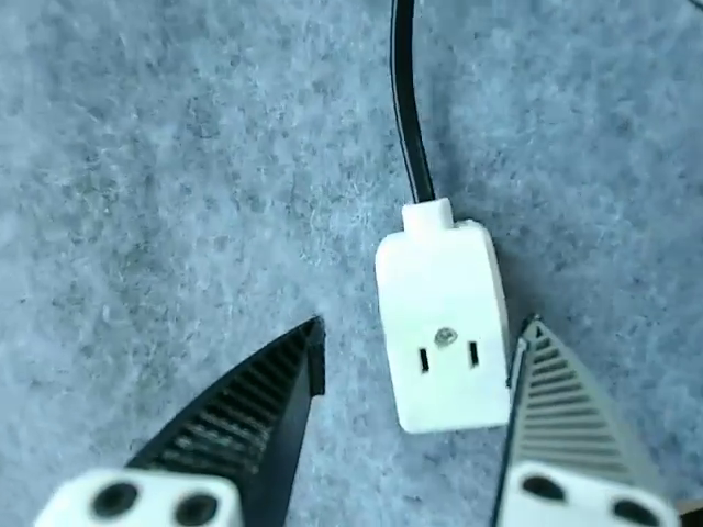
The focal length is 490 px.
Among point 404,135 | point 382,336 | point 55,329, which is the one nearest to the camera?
point 404,135

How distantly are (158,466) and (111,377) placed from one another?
10.1 cm

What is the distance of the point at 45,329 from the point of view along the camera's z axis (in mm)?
170

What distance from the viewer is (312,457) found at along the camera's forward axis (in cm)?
16.0

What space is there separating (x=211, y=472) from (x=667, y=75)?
129 millimetres

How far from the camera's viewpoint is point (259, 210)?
0.476 feet

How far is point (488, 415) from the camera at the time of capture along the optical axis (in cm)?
12.1

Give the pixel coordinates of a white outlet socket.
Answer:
[444, 325]

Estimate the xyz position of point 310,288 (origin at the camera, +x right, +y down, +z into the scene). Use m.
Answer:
(-0.012, 0.007, 0.147)

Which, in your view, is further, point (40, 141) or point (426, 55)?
point (40, 141)

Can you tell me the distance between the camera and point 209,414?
0.094m

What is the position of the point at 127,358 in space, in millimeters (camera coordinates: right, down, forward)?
(-74, 31, 165)

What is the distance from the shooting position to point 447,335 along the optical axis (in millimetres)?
120

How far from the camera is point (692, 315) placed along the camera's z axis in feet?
0.414

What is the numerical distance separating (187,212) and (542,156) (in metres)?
0.101

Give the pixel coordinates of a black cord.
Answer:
(409, 109)

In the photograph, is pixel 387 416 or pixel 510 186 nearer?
pixel 510 186

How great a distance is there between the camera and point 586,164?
124 millimetres

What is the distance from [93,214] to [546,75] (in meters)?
0.136
